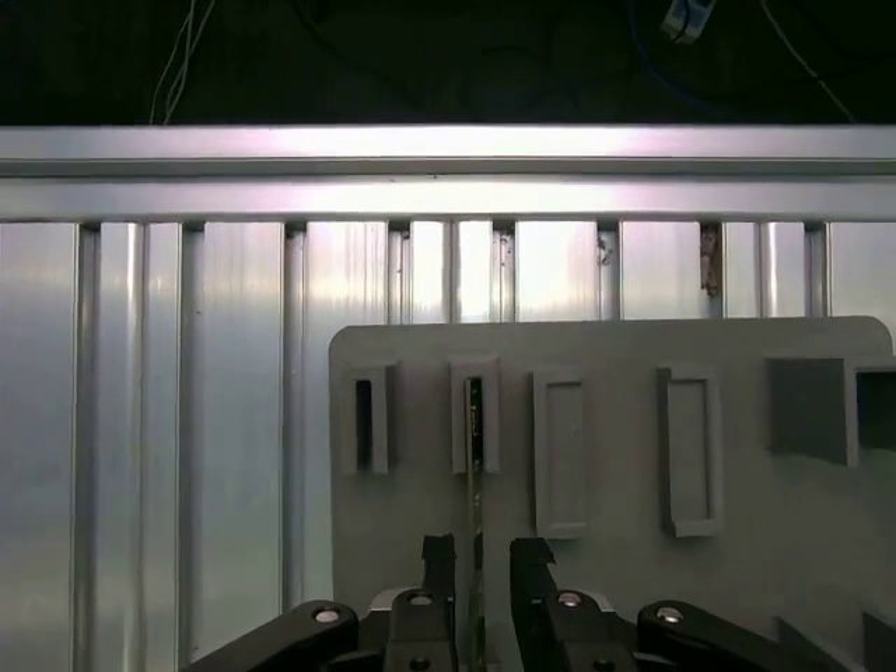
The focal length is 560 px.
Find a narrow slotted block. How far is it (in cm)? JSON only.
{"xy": [689, 388], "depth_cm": 19.4}
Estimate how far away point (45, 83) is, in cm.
105.3
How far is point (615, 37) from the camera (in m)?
1.038
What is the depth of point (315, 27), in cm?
104.5
